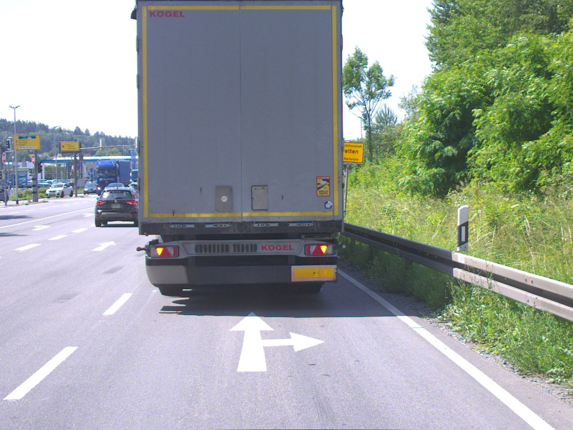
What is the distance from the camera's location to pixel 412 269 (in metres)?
18.1

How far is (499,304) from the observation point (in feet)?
40.4

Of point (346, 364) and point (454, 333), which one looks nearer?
point (346, 364)

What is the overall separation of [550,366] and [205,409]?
9.93ft

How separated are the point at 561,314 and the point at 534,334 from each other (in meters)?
0.29

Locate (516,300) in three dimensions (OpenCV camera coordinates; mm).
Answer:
(2285, 846, 12187)

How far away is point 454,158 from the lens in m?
36.9

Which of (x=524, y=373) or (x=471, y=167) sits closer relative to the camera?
(x=524, y=373)

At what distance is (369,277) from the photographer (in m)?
21.1

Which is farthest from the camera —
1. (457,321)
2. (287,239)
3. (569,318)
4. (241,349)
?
(287,239)

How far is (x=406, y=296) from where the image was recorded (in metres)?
17.6

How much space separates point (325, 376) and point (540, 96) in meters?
20.0

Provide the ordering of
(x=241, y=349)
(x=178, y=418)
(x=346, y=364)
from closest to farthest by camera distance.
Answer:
(x=178, y=418) < (x=346, y=364) < (x=241, y=349)

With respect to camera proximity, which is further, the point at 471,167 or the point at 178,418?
the point at 471,167

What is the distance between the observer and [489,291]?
41.1 feet

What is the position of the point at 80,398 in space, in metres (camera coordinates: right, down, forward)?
(-1.51, 1.34, 9.04)

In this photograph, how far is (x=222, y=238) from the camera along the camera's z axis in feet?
61.2

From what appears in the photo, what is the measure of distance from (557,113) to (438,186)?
831 centimetres

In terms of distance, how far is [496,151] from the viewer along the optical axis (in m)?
35.6

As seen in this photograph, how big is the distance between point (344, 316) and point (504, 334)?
3.26m

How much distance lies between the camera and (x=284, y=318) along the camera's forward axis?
14674 mm

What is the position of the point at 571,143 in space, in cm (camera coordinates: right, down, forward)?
(581, -145, 2494)

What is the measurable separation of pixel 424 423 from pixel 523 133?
72.1 feet
